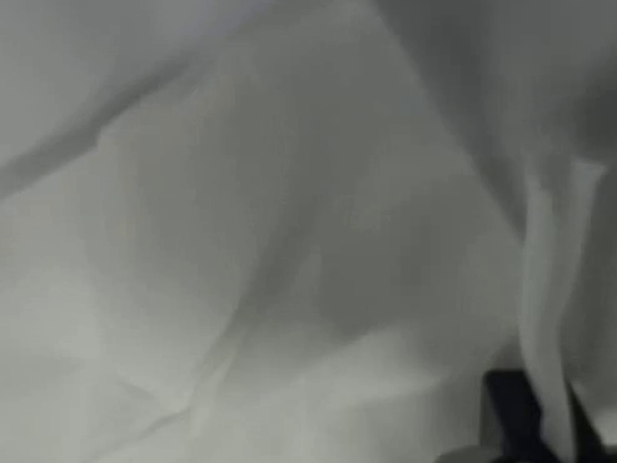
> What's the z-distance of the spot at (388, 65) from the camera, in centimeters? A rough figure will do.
16
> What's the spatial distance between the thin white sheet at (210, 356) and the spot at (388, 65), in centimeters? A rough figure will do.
6
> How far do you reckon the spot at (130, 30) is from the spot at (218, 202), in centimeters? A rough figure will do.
3
